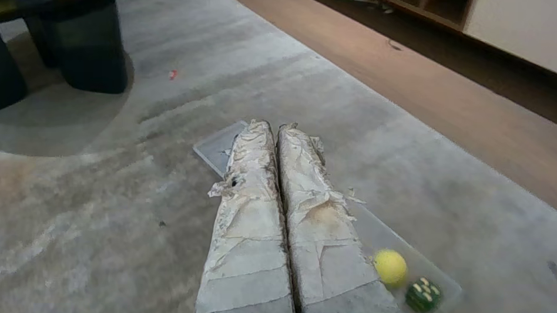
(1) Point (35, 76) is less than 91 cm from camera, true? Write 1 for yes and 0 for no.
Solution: 0
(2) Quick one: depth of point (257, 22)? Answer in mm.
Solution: approx. 1669 mm
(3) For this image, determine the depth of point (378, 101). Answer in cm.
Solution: approx. 123.6 cm
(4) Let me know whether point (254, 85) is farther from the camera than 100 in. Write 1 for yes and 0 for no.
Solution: 0
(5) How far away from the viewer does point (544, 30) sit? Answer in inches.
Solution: approx. 45.1 in
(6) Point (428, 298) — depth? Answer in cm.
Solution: approx. 71.0 cm
